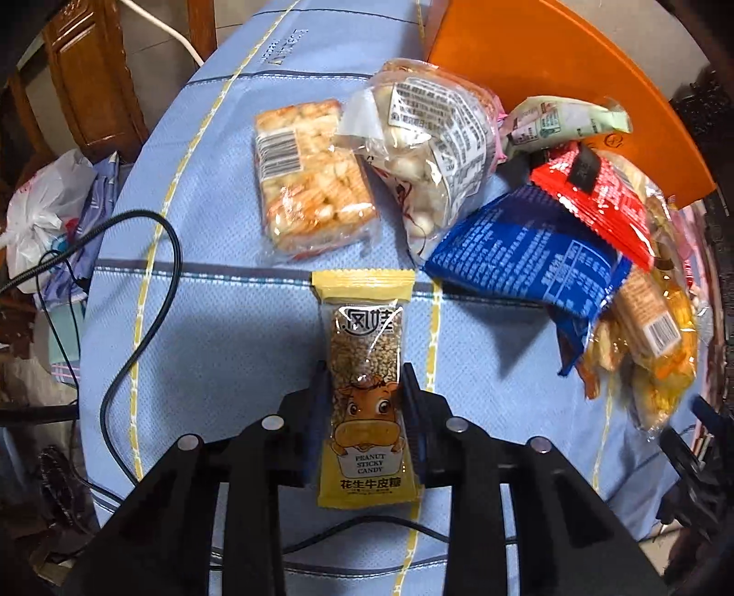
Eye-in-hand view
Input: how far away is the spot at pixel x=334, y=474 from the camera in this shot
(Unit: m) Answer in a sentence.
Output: I'd say 0.106 metres.
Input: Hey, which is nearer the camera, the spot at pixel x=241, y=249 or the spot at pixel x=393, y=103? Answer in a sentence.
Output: The spot at pixel x=393, y=103 is in front.
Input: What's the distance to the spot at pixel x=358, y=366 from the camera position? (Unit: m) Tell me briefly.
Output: Looks like 0.111 metres.
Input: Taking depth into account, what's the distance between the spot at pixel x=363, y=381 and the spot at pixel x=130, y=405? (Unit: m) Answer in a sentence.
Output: My estimate is 0.131 metres.
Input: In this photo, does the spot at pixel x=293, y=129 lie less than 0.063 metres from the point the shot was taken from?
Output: No
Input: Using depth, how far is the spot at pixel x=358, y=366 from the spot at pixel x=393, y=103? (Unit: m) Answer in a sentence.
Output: That's roughly 0.112 metres.
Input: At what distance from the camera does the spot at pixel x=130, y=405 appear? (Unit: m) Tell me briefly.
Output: Somewhere near 0.108 metres.
